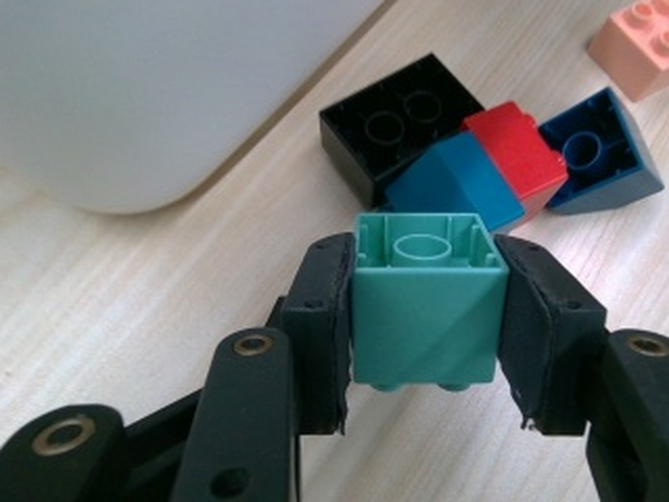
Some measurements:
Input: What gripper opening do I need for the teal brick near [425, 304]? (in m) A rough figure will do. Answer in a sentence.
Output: Measured across, the teal brick near [425, 304] comes to 0.03 meters.
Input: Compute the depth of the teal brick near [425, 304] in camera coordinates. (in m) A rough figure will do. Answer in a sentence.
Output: The depth of the teal brick near [425, 304] is 0.08 meters.
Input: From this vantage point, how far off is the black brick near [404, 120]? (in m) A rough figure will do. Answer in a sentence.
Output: The camera is separated from the black brick near [404, 120] by 0.15 meters.
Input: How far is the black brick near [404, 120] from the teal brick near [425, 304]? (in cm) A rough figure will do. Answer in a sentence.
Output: A straight line from the black brick near [404, 120] to the teal brick near [425, 304] would be 9 centimeters long.
